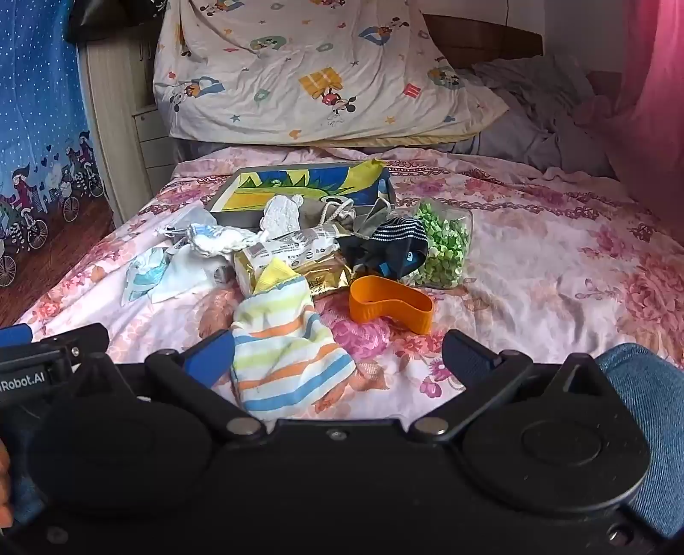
[INFO] larger camera distance pixel (546, 343) or pixel (256, 164): pixel (256, 164)
[INFO] depth gap pixel (378, 164) vs pixel (302, 232): 0.292 m
[INFO] Distance (pixel (256, 164), pixel (261, 65)): 0.347 m
[INFO] depth order pixel (261, 65) vs pixel (539, 496) - farther: pixel (261, 65)
[INFO] distance from camera to pixel (440, 128): 0.766 m
[INFO] pixel (539, 496) / pixel (440, 128) distance: 0.864 m
